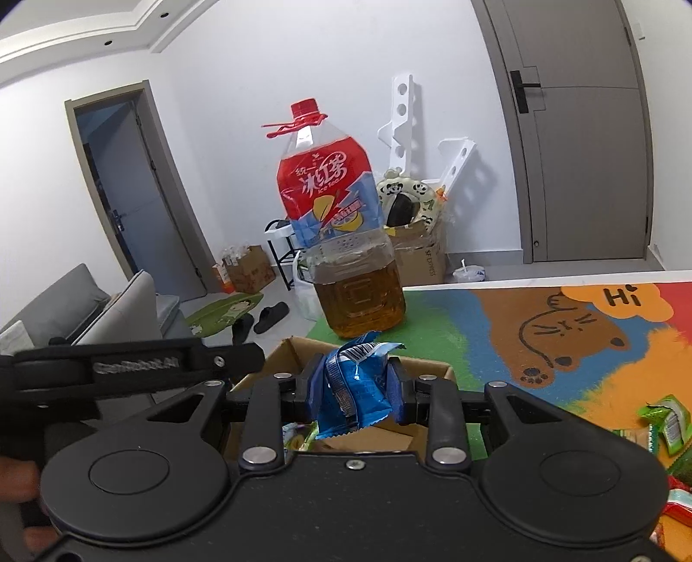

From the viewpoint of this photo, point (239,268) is 7.9 ft away.
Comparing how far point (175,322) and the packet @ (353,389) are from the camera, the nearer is the packet @ (353,389).
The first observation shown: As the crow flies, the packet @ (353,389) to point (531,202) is 5.9 ft.
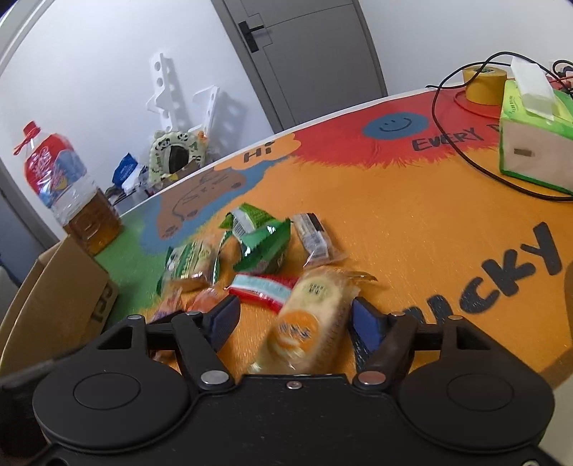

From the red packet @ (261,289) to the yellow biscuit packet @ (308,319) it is 0.2 ft.
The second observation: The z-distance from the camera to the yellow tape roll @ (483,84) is 0.9 ft.
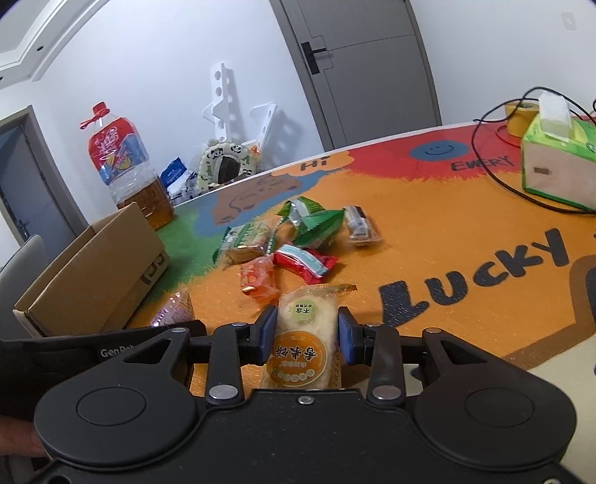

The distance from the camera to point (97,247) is 0.8 ft.
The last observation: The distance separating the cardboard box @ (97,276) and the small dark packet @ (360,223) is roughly 0.9 ft.
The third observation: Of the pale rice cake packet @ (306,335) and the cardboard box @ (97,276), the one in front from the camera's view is the pale rice cake packet.
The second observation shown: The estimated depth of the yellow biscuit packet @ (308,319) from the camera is 0.4 ft.
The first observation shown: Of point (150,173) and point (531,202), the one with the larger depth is point (150,173).
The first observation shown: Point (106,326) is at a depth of 1.1 ft.
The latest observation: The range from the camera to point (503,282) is 0.5 ft.
